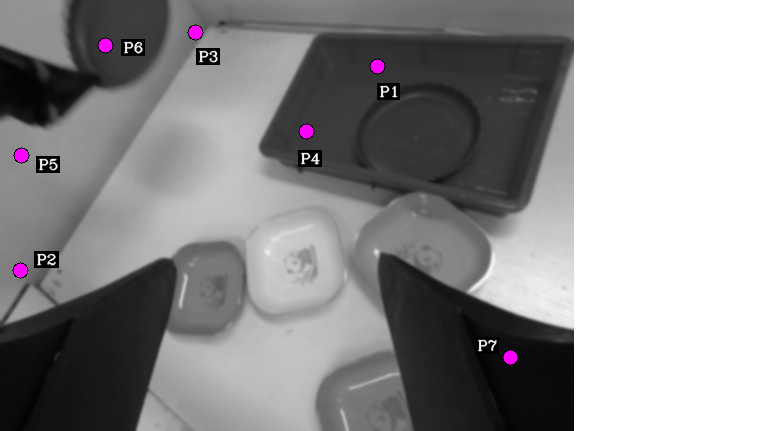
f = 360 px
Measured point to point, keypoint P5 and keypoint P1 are 67 centimeters apart.
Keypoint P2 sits 72 centimeters from the camera.
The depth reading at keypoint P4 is 61 centimeters.
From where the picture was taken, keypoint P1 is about 60 centimeters away.
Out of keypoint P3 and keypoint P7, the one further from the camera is keypoint P3.
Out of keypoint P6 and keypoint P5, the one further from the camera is keypoint P5.
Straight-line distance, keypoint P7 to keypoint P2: 89 centimeters.
